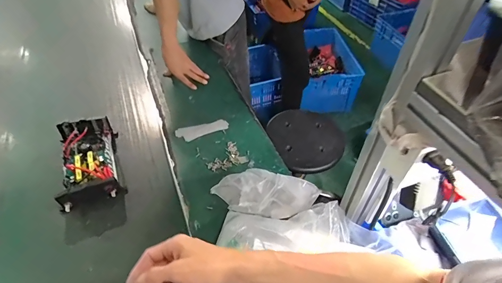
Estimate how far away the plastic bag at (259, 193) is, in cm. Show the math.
Edge pixels: (213, 186), (313, 203)
Actual size ~ 23.4 cm
Size in pixels = sqrt((313 - 213)**2 + (203 - 186)**2) = 101 px
Focal length ~ 310 px
Depth = focal length * actual size / size in pixels = 310 * 23.4 / 101 = 71.8 cm
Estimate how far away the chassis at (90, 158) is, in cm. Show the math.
Edge pixels: (68, 121), (68, 212)
Actual size ~ 24.6 cm
Size in pixels = 212 - 121 = 91 px
Depth = focal length * actual size / size in pixels = 310 * 24.6 / 91 = 83.8 cm
